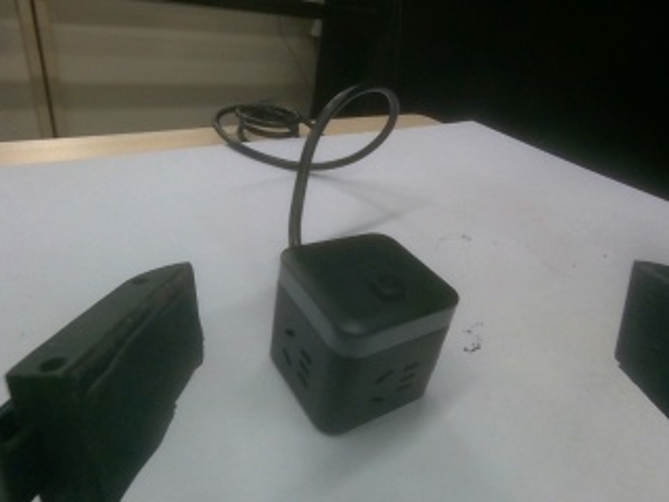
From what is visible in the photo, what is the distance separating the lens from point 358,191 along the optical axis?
1.291 feet

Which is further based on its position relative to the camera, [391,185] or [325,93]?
[325,93]

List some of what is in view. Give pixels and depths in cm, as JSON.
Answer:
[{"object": "cube", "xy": [364, 325], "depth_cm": 16.0}]

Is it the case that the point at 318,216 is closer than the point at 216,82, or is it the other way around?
the point at 318,216

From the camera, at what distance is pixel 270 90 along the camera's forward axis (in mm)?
1721

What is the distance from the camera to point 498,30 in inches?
38.01

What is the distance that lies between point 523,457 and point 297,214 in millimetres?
167

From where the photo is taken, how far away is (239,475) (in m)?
0.168

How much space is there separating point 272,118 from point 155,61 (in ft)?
3.699

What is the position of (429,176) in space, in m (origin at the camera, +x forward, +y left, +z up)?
(0.450, -0.096, 0.074)

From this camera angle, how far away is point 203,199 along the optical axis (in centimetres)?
33.7

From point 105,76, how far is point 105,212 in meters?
1.285

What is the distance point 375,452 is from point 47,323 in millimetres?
161

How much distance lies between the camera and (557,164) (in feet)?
1.847

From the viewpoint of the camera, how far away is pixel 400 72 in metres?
1.329

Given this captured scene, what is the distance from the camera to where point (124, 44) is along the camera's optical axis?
135.8 cm

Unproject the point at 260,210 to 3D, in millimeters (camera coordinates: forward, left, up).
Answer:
(337, 54, 30)

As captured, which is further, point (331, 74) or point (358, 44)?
point (331, 74)
